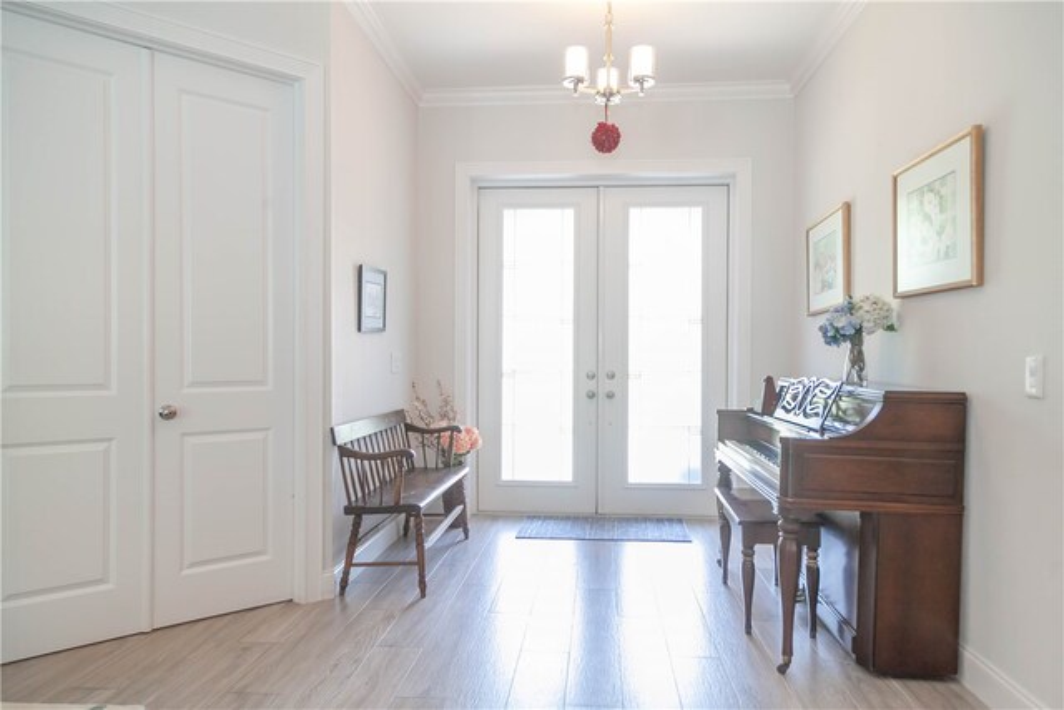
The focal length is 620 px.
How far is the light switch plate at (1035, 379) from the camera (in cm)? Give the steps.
Edge pixels: (1034, 354), (1034, 398)
Physical size ≈ 12.4 cm
Size in the image = 398 - 354 = 44 px
Depth = focal length · physical size / size in the image = 620 · 12.4 / 44 = 174.7 cm
